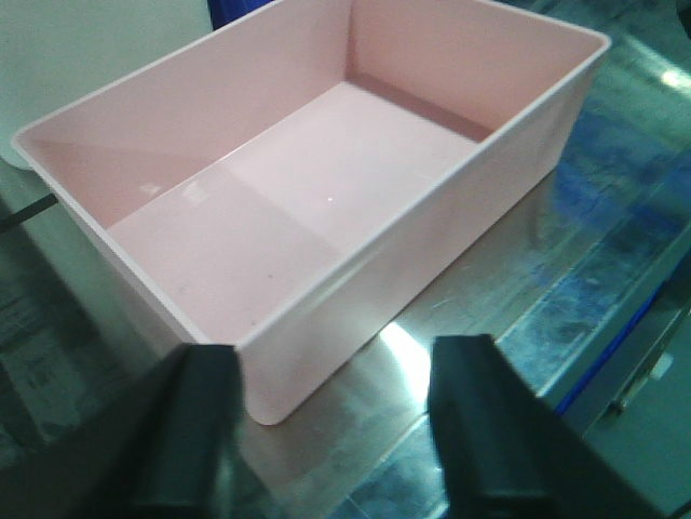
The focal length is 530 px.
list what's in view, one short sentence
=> An empty pink bin on a shiny metal surface, two dark gripper fingers, and bits of something white and something blue at the top left.
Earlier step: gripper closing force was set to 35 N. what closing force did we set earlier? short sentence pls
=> The closing force was set to 35 N.
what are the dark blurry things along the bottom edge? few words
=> the gripper's two fingers
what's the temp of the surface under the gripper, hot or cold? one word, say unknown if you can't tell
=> unknown
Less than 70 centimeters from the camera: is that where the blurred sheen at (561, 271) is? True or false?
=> True.
